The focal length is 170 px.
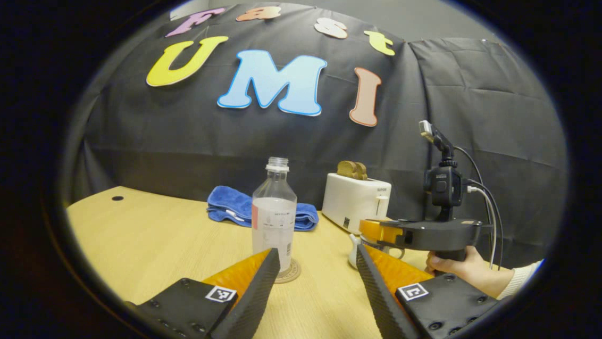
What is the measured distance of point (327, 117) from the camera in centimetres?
60.0

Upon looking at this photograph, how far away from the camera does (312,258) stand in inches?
11.56

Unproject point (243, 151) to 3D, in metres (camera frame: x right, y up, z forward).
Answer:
(-0.197, 0.071, 0.558)

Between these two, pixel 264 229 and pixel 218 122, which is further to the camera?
pixel 218 122

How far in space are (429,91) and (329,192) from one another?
809 millimetres

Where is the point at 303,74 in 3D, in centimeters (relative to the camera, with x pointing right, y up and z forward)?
(0.2, 42.4, 57.4)

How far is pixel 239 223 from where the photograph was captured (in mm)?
416

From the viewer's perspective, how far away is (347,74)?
23.72 inches

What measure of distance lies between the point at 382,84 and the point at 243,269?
0.861 m

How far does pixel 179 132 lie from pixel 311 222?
1.943 ft

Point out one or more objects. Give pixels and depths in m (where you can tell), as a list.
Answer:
- cable [490, 194]
- white teapot [353, 249]
- wooden table [148, 237]
- folded blue towel [233, 207]: 0.455 m
- white toaster [356, 200]: 0.430 m
- round coaster [290, 271]: 0.239 m

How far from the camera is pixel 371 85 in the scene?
62.4 centimetres

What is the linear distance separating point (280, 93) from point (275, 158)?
1.498 feet

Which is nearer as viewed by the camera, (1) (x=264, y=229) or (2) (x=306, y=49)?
(1) (x=264, y=229)

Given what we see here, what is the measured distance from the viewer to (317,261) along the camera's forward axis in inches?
11.31

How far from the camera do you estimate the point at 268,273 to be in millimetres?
102

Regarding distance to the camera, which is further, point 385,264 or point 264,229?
point 264,229

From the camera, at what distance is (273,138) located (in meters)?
0.572
